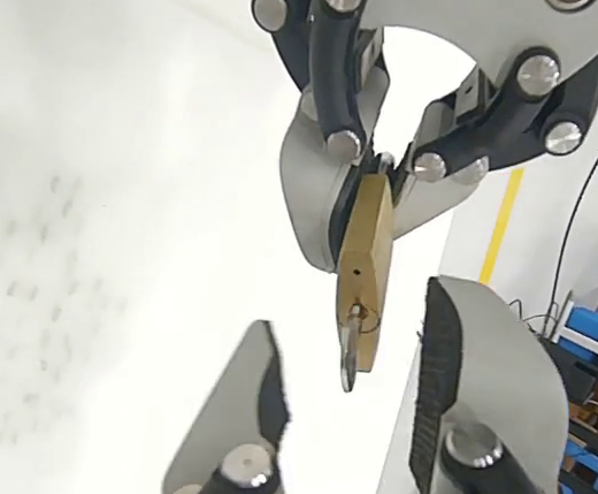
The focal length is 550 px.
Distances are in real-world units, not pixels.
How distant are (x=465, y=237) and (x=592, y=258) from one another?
4.879 feet

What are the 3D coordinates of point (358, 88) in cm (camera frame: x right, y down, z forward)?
(1.5, -3.7, 13.5)

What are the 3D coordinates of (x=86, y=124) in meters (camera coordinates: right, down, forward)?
(-0.093, -0.054, 0.256)

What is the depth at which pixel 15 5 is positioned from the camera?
22.5 centimetres

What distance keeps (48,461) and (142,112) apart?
7.73 inches

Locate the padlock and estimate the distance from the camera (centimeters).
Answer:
(369, 249), 13.3 centimeters

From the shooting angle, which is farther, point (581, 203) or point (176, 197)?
point (581, 203)

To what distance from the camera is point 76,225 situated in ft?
0.873

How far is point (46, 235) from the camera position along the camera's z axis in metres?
0.259

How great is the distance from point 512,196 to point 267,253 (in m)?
1.934

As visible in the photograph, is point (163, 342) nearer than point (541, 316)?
Yes

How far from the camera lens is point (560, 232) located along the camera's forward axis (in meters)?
2.539

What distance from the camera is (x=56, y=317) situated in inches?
10.83

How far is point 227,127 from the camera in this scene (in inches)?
12.05

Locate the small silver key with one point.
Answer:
[351, 352]

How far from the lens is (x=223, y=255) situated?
13.08 inches

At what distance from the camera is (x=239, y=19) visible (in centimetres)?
28.9

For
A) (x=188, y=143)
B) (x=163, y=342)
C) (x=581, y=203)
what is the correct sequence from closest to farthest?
1. (x=188, y=143)
2. (x=163, y=342)
3. (x=581, y=203)

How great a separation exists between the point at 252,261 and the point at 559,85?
245 mm
